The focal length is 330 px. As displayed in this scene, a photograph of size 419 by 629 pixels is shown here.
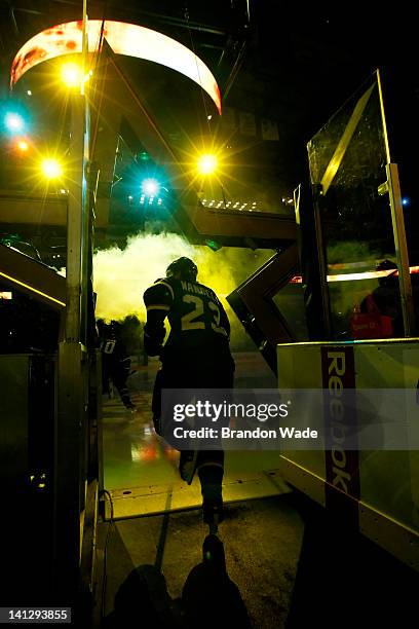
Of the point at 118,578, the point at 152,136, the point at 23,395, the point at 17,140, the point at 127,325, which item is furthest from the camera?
the point at 127,325

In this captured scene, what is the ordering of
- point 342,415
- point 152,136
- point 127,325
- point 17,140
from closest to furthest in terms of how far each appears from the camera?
point 342,415 → point 152,136 → point 17,140 → point 127,325

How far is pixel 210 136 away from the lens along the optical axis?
37.8 ft

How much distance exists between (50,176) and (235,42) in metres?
6.26

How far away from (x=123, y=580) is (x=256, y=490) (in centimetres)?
146

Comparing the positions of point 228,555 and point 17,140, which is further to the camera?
point 17,140

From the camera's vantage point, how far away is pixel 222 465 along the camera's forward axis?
246 cm

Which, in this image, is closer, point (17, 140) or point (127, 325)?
point (17, 140)

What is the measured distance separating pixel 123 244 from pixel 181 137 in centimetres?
589

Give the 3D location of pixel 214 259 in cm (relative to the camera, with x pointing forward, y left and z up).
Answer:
(1612, -23, 270)

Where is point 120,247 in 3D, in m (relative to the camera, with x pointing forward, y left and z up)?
(14.85, 4.02, 3.05)

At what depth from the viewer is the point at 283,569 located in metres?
1.92

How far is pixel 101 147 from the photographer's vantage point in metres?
4.15

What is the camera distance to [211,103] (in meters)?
5.90

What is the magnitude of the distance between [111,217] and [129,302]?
15.8 feet

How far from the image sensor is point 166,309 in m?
2.67

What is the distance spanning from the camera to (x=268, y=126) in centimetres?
1383

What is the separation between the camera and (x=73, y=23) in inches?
177

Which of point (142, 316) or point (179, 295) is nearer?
point (179, 295)

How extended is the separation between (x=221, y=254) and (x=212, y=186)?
3355 millimetres

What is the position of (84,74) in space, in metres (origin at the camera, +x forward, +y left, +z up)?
(1.63, 0.62, 1.19)

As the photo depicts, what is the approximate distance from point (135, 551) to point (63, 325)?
8.12 feet

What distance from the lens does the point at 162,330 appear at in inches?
105
